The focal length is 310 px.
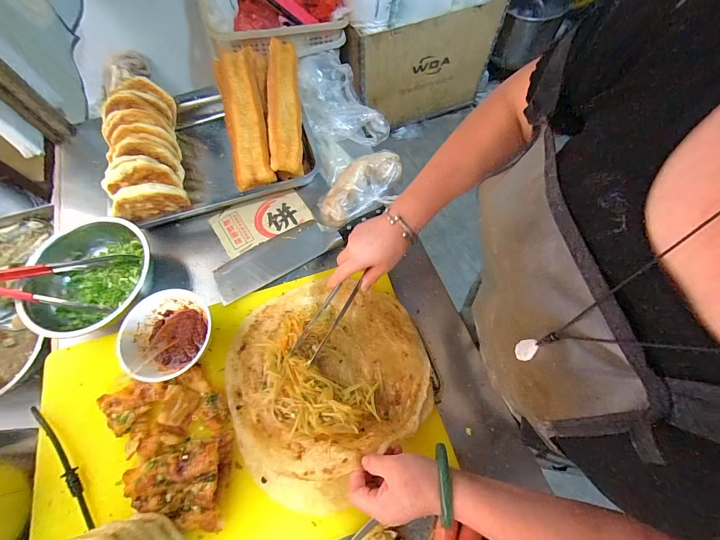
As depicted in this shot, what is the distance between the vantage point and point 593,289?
191mm

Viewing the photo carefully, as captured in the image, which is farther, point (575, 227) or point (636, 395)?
point (575, 227)

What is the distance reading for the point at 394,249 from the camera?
1.335ft

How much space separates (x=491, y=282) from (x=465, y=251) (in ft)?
3.96

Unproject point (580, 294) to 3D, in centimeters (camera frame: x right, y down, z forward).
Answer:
(14.1, 1.6, 19.8)

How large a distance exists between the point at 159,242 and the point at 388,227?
454mm

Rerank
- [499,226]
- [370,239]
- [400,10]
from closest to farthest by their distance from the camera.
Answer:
[499,226]
[370,239]
[400,10]

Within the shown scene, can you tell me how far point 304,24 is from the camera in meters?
1.12

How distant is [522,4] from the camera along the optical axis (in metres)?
1.43

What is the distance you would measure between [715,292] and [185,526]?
1.808 ft

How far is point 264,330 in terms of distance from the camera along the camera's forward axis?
1.595ft

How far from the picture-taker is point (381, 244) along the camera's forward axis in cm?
40.7

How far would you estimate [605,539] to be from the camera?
0.26 metres

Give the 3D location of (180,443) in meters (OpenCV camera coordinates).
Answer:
(-0.246, 0.238, 0.426)

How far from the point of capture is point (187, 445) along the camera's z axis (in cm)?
42.3

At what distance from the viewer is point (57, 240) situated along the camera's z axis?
19.81 inches

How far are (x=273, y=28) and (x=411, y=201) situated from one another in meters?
1.11

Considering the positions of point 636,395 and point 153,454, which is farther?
point 153,454

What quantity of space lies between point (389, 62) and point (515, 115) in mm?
1214

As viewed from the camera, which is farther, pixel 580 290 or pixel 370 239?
pixel 370 239

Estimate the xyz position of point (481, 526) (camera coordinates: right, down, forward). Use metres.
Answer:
(0.113, 0.238, 0.287)

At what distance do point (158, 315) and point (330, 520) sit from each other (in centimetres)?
38.0

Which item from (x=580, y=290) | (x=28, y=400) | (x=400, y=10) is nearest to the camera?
(x=580, y=290)
